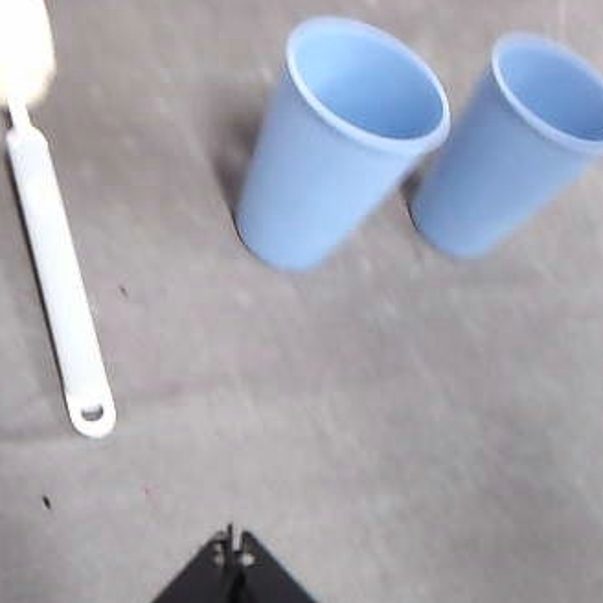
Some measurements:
1. My fingers need to get to the blue cup at (510,166). Left or right, up or down, forward or back, by how much each?
Options: 14 centimeters to the right, 3 centimeters up and 33 centimeters forward | 14 centimeters to the left, 3 centimeters down and 33 centimeters forward | 14 centimeters to the right, 3 centimeters down and 33 centimeters forward | 14 centimeters to the left, 3 centimeters up and 33 centimeters forward
14 centimeters to the right, 3 centimeters up and 33 centimeters forward
